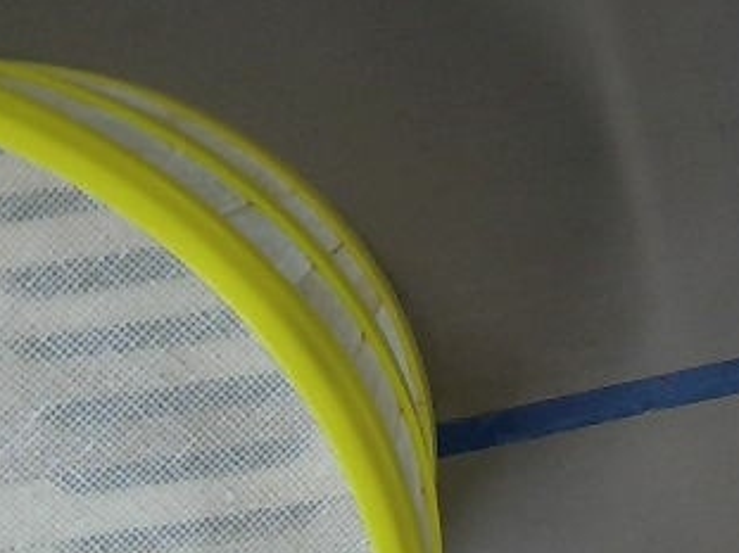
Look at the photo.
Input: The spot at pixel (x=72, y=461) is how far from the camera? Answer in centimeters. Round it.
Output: Approx. 23 centimeters.
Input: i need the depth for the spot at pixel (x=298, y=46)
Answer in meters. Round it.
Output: Approx. 0.30 meters.
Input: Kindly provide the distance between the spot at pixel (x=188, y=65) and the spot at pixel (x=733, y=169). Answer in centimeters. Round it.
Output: Approx. 15 centimeters.
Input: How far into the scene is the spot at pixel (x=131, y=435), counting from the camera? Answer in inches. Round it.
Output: Approx. 9 inches.
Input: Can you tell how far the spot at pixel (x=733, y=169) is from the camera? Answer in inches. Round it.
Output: Approx. 11 inches.
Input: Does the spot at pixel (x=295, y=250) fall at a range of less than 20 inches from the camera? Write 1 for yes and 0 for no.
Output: 1
